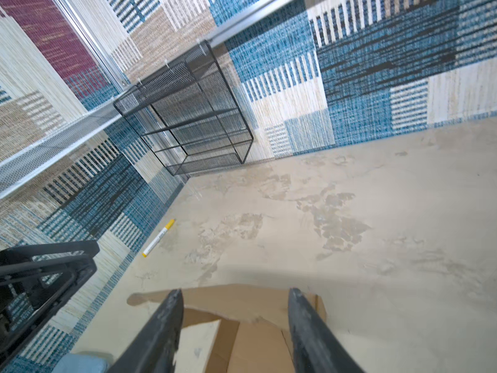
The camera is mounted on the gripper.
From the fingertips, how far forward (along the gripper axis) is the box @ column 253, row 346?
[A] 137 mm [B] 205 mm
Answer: A
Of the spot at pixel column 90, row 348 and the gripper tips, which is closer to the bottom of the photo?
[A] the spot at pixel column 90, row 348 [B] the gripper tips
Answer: A
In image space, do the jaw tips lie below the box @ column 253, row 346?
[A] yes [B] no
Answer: B
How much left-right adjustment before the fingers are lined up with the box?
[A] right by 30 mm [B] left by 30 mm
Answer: A
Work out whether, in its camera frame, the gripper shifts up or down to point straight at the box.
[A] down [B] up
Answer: A
